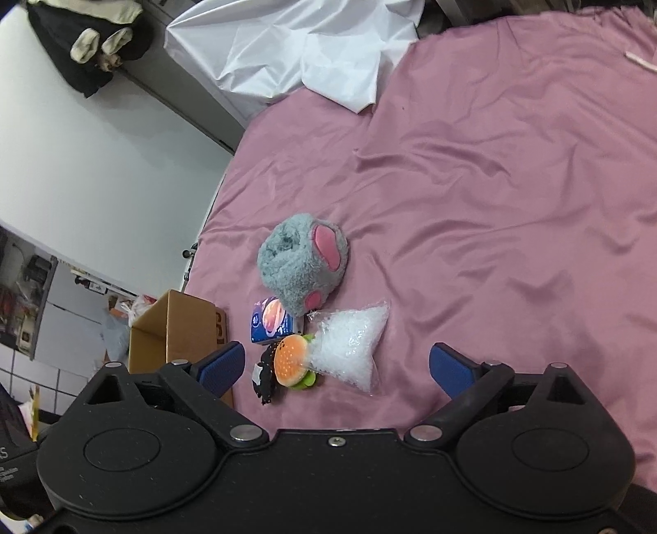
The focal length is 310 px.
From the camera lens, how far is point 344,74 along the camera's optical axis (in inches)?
17.12

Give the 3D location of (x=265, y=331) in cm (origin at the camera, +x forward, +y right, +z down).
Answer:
(31.5, -7.5, 6.4)

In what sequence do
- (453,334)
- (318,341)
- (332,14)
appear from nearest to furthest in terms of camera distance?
(453,334), (318,341), (332,14)

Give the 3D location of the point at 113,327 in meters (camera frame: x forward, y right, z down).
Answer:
(1.658, -1.515, 0.387)

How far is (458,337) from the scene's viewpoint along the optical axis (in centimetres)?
19.9

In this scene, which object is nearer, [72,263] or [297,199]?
[297,199]

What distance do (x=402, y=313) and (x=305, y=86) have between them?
0.50 m

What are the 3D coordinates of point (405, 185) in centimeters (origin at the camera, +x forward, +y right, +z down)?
(28.9, 6.8, -8.4)

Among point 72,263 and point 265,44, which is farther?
point 72,263

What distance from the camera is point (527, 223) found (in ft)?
0.64

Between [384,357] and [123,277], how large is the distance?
1.33 metres

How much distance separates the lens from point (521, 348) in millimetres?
166

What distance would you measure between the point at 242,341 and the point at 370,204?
0.23 metres

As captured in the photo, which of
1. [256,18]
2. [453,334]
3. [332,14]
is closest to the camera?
[453,334]

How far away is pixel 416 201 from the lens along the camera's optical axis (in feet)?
0.89

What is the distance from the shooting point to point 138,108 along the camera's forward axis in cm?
110.5

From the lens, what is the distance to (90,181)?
96.4cm

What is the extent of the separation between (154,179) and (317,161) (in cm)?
120.3

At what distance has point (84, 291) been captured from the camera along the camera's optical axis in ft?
5.70

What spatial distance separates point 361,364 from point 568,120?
0.971 ft

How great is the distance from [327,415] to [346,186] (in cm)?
24.5

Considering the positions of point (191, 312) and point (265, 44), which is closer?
point (191, 312)

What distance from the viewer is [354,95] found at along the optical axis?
0.39 meters
